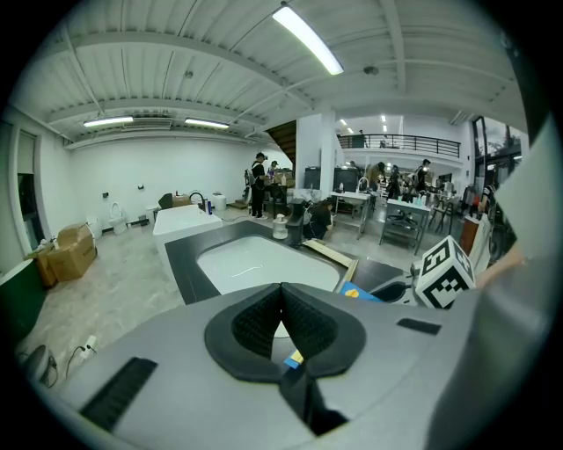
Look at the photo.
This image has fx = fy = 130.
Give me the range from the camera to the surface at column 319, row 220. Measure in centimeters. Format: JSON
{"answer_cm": 201}
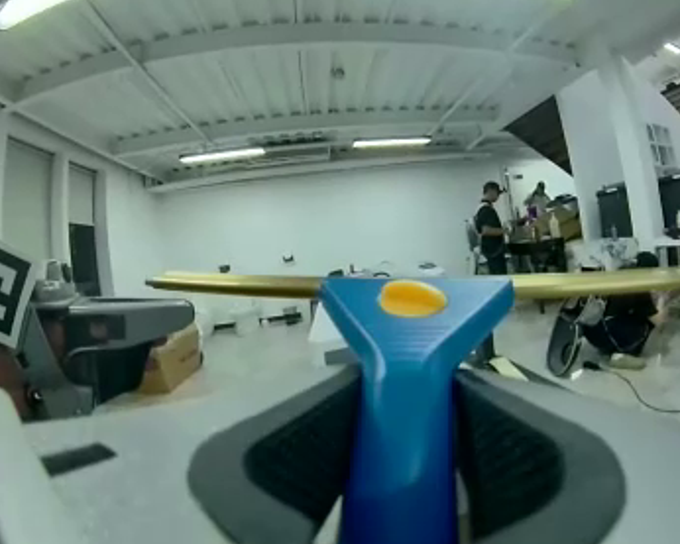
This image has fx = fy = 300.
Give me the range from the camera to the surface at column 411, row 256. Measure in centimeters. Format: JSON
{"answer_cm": 519}
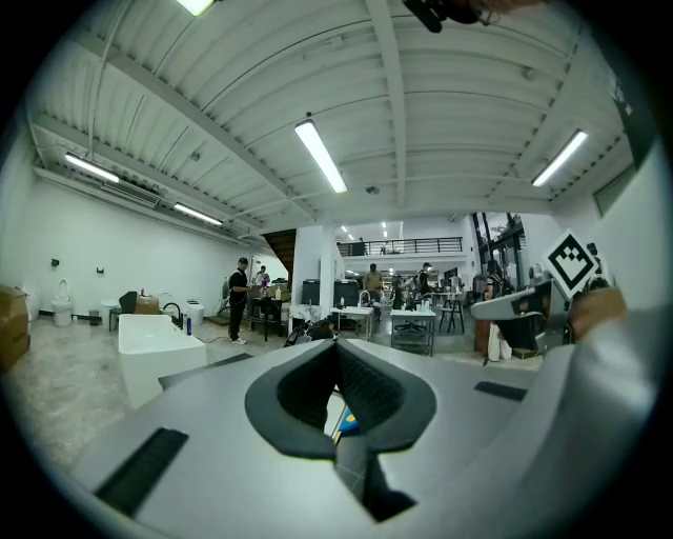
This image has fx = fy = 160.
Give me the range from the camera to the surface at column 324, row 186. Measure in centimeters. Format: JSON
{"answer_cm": 259}
